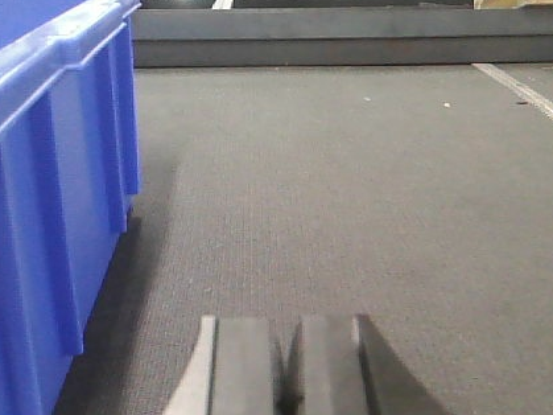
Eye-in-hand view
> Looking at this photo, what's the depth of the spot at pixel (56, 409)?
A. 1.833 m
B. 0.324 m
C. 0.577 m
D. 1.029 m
B.
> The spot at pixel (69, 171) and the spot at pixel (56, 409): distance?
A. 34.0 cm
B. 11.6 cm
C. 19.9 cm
B.
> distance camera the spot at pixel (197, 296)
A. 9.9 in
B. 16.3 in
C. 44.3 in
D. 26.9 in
B.
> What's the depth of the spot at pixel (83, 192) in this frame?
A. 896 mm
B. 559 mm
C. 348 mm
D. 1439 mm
C.
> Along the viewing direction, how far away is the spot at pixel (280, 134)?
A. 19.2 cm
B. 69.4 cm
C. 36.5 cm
B.
